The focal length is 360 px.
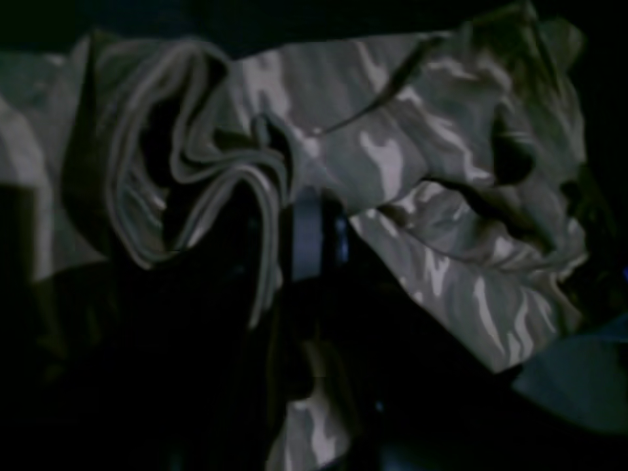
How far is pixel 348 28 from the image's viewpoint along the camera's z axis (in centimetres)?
20.4

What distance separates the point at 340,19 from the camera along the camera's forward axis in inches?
8.02

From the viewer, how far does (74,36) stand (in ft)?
0.459

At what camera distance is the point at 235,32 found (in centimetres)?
17.4

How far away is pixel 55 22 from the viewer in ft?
0.453

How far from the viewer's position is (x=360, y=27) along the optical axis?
208 mm

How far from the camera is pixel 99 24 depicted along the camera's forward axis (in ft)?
0.478

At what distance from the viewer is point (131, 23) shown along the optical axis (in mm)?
152
